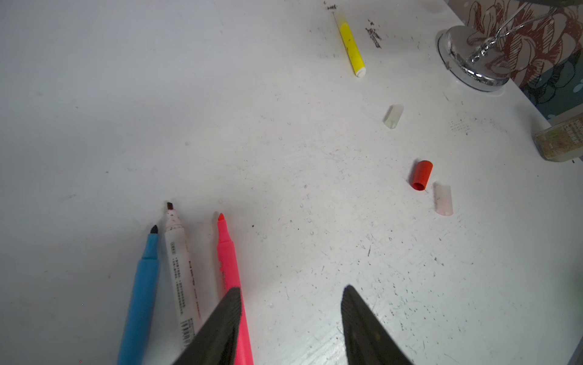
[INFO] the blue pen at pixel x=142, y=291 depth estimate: 0.16 m
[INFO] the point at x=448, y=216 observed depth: 0.27 m
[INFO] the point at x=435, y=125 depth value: 0.32 m
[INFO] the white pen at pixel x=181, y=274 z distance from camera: 0.16 m
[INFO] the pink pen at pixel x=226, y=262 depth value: 0.18 m
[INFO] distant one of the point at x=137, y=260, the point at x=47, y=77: The point at x=47, y=77
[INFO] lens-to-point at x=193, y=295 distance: 0.16 m
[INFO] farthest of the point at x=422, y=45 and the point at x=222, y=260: The point at x=422, y=45
